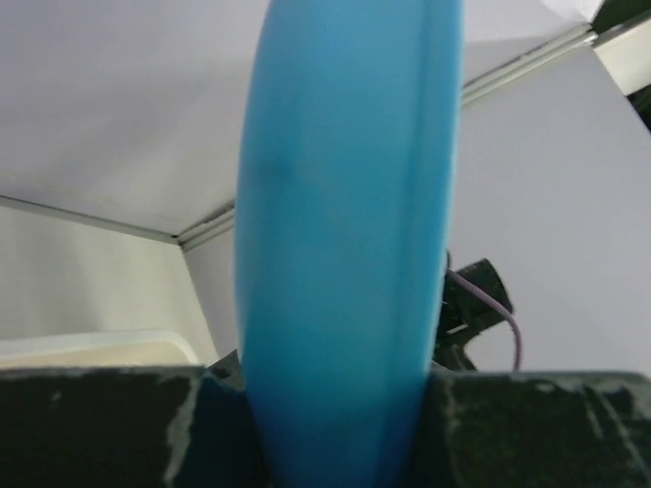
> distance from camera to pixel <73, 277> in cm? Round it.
55
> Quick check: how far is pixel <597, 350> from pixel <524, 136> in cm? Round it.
41
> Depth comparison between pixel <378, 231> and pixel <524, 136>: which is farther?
pixel <524, 136>
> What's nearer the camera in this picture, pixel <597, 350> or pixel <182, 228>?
pixel <597, 350>
